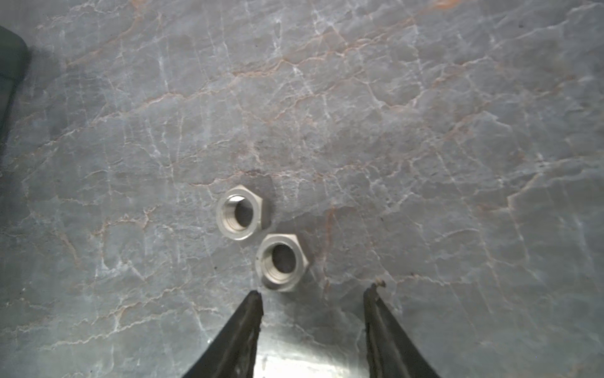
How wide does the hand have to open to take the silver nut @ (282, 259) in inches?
1.0
